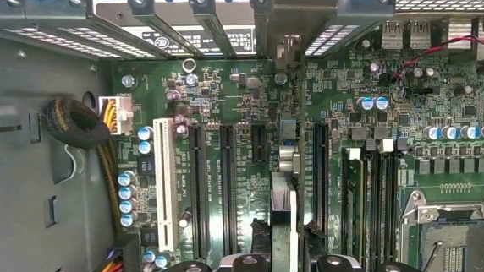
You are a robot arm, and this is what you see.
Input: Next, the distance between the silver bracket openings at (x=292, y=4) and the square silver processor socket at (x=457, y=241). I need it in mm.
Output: 210 mm.
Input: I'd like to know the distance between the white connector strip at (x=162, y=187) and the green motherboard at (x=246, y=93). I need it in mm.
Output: 81 mm.
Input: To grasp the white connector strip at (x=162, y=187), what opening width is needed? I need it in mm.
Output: 13 mm.
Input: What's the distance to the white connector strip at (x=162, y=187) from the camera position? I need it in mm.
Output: 213 mm.
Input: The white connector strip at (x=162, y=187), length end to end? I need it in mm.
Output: 86 mm.
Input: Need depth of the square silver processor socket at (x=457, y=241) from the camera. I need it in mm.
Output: 231 mm.
